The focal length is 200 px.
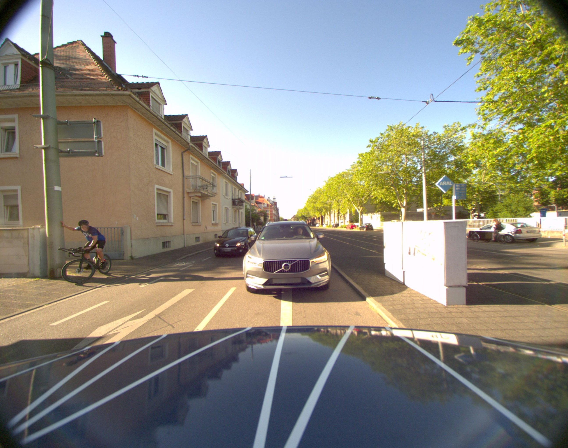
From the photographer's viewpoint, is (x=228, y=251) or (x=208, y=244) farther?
(x=208, y=244)

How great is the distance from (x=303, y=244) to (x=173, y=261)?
24.8 feet

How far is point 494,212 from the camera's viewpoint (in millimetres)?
24641

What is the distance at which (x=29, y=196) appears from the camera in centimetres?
924

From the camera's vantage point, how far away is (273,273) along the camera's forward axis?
3782mm

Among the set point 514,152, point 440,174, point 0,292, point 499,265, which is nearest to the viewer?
point 0,292

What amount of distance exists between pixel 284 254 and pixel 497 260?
8506mm

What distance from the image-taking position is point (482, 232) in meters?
14.2

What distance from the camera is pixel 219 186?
2159cm

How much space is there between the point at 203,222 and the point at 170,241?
5.22 meters

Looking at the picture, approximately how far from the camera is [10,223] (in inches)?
382

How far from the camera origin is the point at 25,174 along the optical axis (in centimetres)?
920

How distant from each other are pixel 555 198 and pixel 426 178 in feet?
109

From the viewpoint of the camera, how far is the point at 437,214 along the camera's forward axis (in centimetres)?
4341

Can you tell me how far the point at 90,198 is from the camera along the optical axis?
9.20m

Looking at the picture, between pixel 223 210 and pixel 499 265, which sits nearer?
pixel 499 265

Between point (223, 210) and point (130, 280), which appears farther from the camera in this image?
point (223, 210)

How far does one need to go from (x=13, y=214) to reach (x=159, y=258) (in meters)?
7.22

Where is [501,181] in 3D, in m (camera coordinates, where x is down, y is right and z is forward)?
(-8.36, 40.78, 37.63)

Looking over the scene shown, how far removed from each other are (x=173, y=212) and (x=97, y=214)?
155 inches

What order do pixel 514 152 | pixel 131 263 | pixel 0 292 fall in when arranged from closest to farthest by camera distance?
1. pixel 0 292
2. pixel 131 263
3. pixel 514 152

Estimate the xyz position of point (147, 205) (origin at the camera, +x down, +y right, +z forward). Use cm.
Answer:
(-110, -720, 1046)

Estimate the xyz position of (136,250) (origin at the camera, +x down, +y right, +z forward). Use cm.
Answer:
(117, -712, 956)
